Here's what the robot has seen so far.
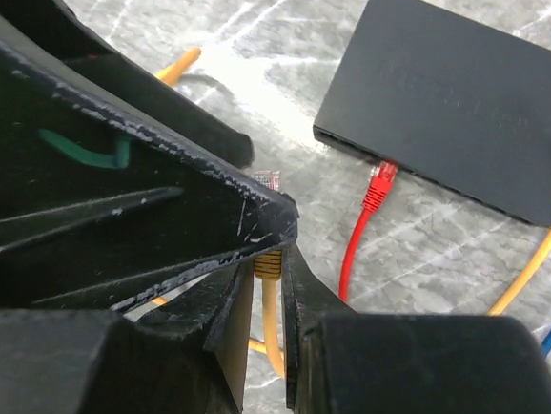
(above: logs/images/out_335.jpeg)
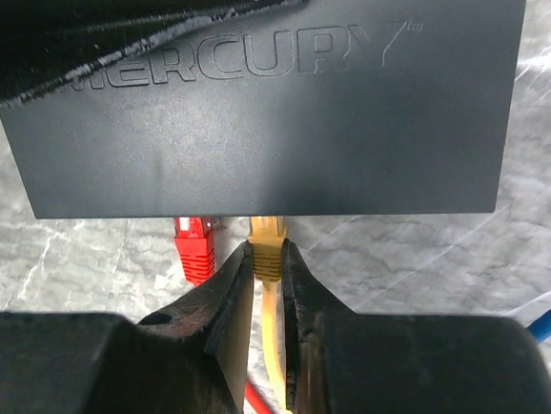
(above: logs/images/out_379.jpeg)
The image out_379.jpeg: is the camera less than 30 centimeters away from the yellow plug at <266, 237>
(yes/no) Yes
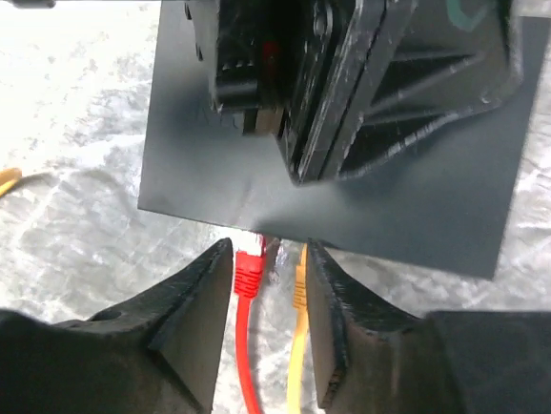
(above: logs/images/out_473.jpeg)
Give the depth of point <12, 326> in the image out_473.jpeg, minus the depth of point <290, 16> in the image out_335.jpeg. -22.9 centimeters
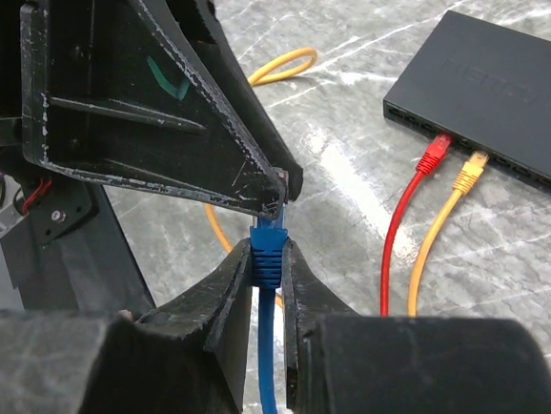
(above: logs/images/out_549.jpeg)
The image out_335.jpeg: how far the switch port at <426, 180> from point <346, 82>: 8.7 centimeters
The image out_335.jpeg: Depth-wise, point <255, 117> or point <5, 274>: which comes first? Point <5, 274>
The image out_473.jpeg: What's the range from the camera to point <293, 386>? 18.1 centimeters
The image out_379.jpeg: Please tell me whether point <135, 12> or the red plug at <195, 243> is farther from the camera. The red plug at <195, 243>
